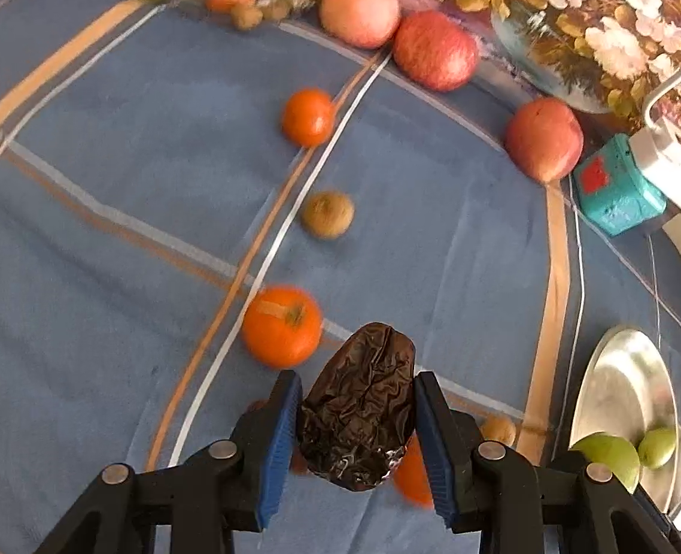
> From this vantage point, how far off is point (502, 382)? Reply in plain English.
Estimated at 0.215 metres.
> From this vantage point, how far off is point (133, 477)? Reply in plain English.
Estimated at 0.065 metres.
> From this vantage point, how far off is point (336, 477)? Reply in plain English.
Estimated at 0.105 metres.
